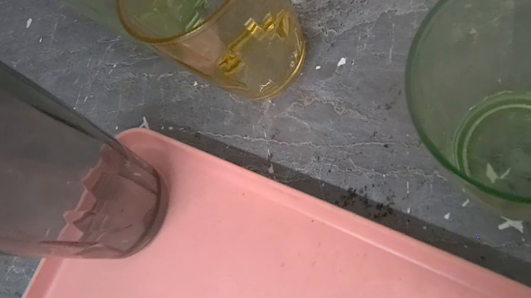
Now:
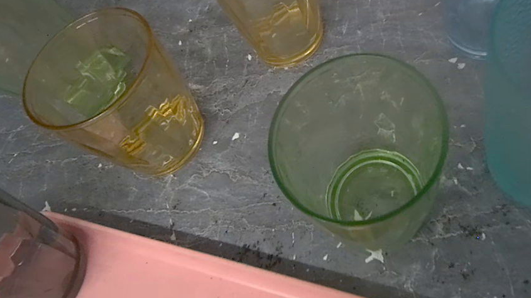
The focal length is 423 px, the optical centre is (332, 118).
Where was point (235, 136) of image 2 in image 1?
[342, 62]
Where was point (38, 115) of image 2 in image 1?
[133, 25]
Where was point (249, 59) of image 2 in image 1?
out of view
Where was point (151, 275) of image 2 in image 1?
[249, 208]
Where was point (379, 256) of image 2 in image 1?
[517, 225]
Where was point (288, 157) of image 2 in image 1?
[424, 97]
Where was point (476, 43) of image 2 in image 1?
out of view
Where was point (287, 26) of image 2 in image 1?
out of view
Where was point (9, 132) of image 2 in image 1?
[109, 42]
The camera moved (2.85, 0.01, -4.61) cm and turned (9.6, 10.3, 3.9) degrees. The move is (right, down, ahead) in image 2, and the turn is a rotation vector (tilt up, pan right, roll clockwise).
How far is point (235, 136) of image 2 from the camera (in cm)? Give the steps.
In image 1: (342, 62)
Lens distortion: small
Without the rotation = (342, 62) rotated by (-9.6, -10.3, -3.9) degrees = (264, 135)
Shift in x = 264 - 235 = 29 px
Pixels from centre = 264 - 332 = -68 px
Depth = (focal length * move right - pixels from centre * move ahead) / shift = (423 * 2.85 - (-68) * (-4.61)) / 29 = (1205.55 - 313.48) / 29 = 892.07 / 29 = 30.8 cm
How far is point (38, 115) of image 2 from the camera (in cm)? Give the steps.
In image 1: (133, 25)
Lens distortion: small, but non-square pixels can throw off triangulation
Estimated depth ~ 24.4 cm
